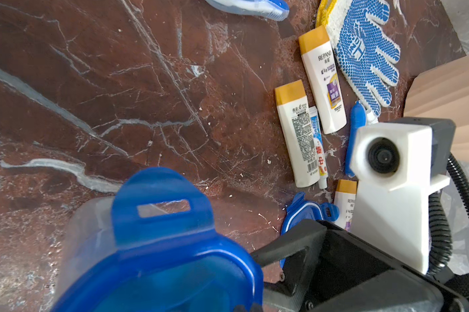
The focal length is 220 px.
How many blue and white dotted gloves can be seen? Just one glove
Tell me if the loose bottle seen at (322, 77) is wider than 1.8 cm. Yes
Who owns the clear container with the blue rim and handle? Can't tell from the photo
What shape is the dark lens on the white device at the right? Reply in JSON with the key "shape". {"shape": "round"}
